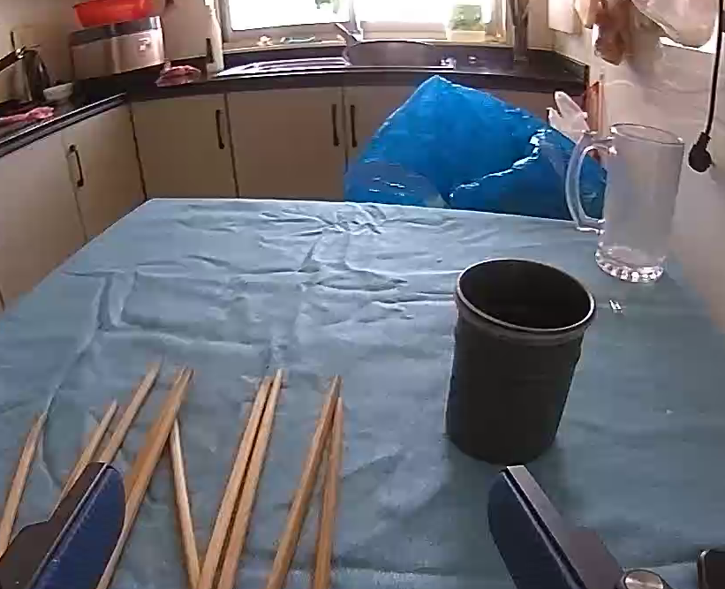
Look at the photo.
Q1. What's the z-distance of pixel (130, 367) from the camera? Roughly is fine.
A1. 16in

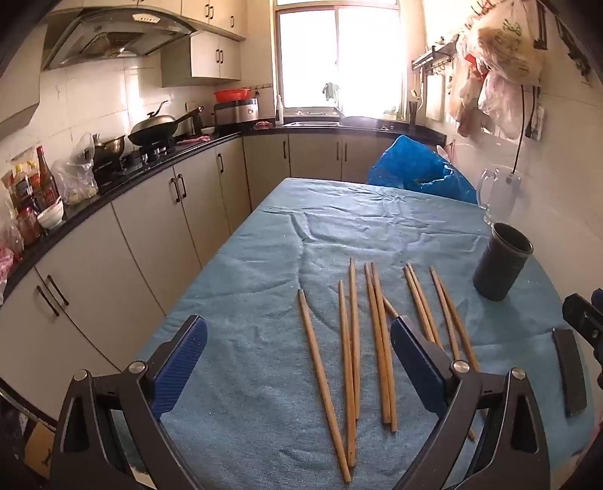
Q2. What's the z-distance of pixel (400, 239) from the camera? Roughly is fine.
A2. 16in

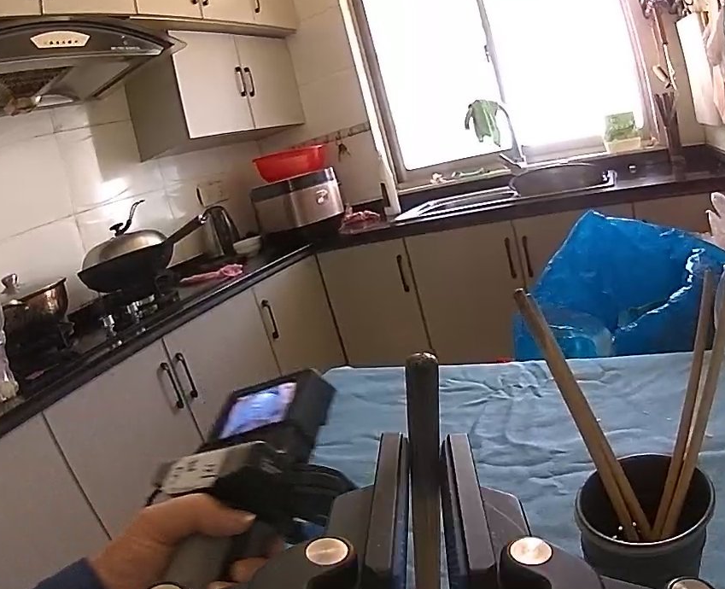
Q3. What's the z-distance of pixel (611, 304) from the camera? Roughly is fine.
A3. 33in

